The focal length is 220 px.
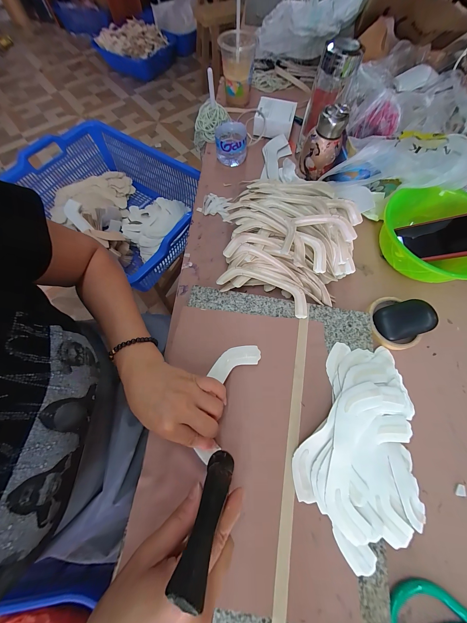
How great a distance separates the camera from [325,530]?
274 mm

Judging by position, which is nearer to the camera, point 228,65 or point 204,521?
point 204,521

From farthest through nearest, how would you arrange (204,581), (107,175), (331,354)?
(107,175) > (331,354) > (204,581)

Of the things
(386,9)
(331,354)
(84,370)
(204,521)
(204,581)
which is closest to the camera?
(204,581)

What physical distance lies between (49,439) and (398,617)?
415mm

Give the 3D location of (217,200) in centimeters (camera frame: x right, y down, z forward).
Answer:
(-3.4, -24.3, 47.1)

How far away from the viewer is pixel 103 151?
0.759 meters

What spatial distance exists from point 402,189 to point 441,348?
0.280 m

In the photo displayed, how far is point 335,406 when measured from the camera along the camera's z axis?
29.5cm

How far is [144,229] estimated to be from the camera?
2.200ft

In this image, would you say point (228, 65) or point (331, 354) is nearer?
point (331, 354)

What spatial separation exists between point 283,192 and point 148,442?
0.455 metres

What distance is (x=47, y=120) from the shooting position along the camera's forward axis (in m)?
1.759

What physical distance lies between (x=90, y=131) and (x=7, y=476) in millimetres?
931

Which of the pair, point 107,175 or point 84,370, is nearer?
point 84,370

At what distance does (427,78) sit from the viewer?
1.484 feet

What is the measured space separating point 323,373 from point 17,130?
2582 mm

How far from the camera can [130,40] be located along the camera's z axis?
172.0 cm

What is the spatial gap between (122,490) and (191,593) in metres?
0.228

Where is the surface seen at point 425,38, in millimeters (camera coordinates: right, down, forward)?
(428, -611, 452)

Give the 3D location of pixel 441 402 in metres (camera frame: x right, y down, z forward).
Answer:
(0.318, 0.136, 0.345)

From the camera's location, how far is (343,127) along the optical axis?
0.379 meters

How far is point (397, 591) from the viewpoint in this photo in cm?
27.4
